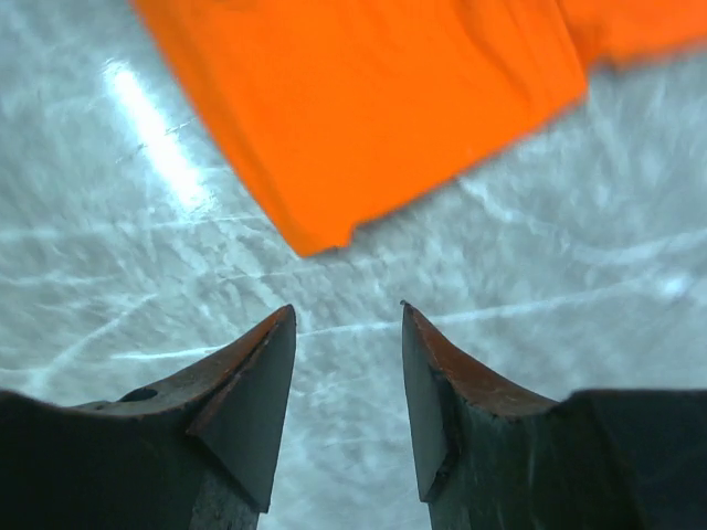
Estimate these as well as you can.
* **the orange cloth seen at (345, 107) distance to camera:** 9in
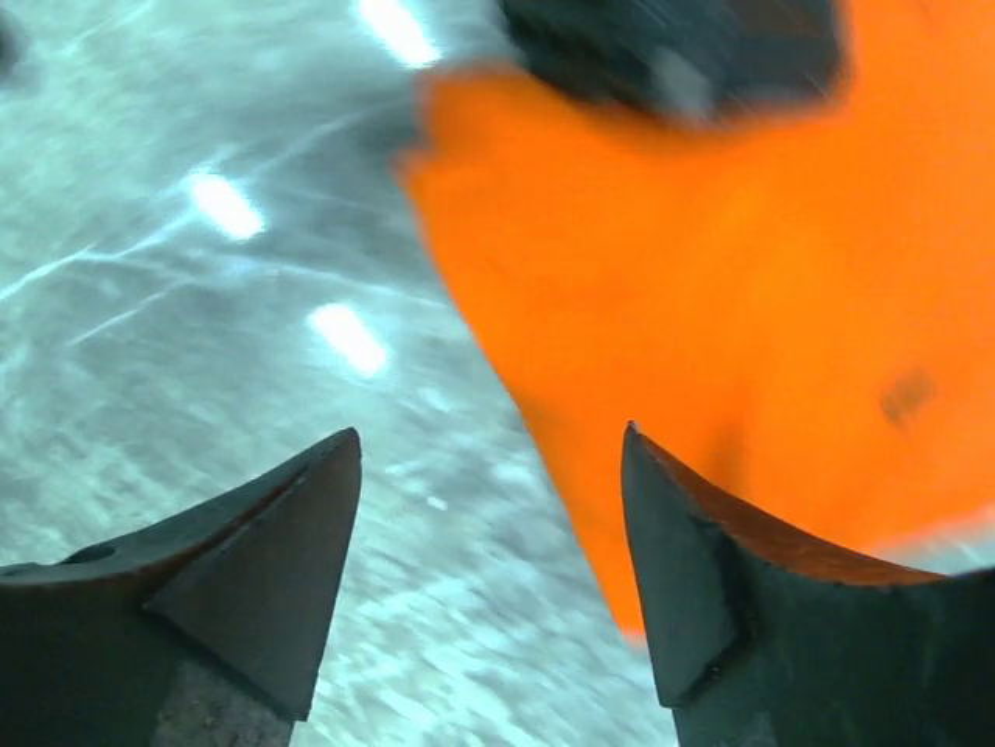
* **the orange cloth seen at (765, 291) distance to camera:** 8in
